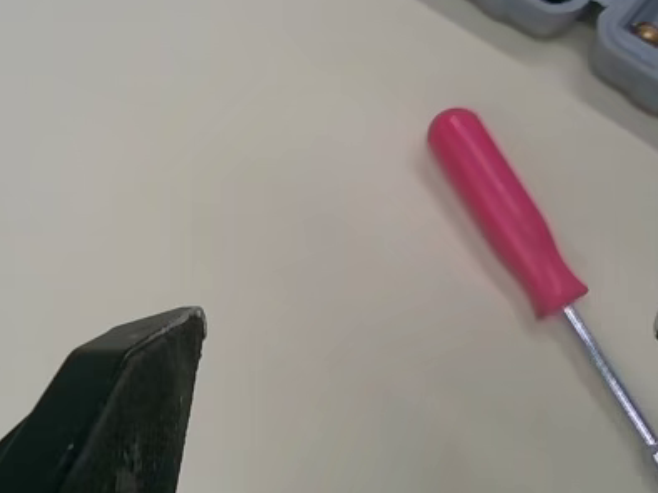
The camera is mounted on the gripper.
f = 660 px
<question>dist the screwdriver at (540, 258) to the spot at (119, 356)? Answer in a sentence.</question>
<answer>The vector from the screwdriver at (540, 258) to the spot at (119, 356) has a length of 18 centimetres.</answer>
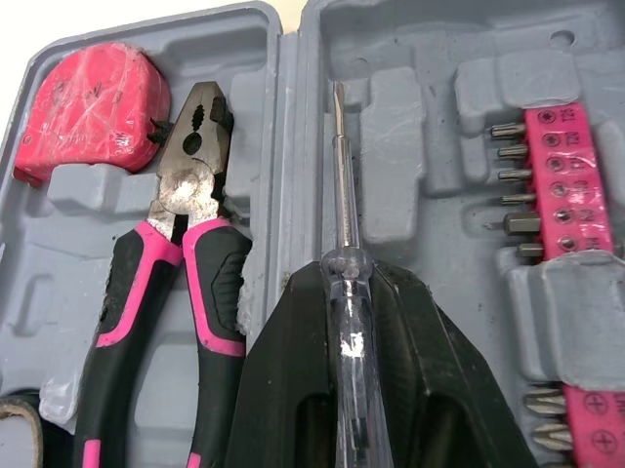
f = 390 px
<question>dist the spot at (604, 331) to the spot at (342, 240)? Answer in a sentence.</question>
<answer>The vector from the spot at (604, 331) to the spot at (342, 240) has a length of 7 centimetres.</answer>
